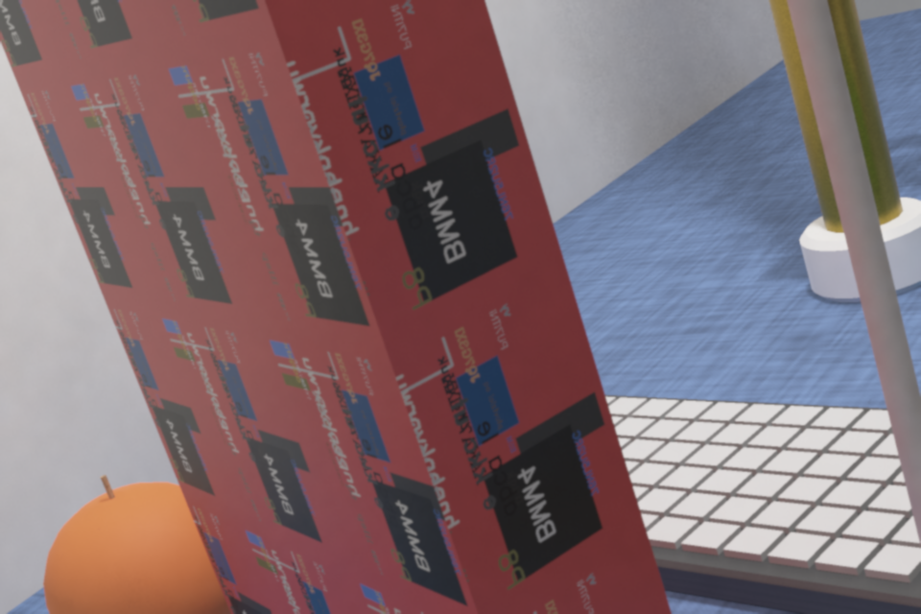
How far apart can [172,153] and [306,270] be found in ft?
0.211

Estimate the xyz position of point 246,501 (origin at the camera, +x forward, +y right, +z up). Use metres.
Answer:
(0.460, -0.069, -0.062)

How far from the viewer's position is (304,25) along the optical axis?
317 millimetres

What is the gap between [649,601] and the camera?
1.263ft

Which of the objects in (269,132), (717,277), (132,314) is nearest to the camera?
(269,132)

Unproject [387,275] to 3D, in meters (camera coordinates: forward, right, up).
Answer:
(0.333, -0.017, 0.007)

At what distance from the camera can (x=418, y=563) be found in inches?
14.58

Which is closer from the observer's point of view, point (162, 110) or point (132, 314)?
point (162, 110)

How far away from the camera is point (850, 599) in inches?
18.66

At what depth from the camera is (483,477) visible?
13.85 inches

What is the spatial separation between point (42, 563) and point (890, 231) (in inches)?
18.33

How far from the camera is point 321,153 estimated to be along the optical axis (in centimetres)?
32.1

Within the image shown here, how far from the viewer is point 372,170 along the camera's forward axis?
0.329 metres

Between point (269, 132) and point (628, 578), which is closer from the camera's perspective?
point (269, 132)

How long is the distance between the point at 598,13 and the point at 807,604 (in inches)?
30.37

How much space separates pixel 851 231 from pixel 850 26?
354mm

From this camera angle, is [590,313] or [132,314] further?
[590,313]

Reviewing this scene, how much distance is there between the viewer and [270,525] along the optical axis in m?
0.451

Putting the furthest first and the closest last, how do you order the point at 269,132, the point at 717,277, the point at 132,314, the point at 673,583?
the point at 717,277, the point at 673,583, the point at 132,314, the point at 269,132

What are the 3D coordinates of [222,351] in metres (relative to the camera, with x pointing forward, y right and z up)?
(0.422, -0.070, -0.013)

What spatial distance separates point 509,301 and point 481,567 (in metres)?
0.066

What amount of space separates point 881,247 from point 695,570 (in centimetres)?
16.6

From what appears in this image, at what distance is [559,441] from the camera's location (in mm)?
364
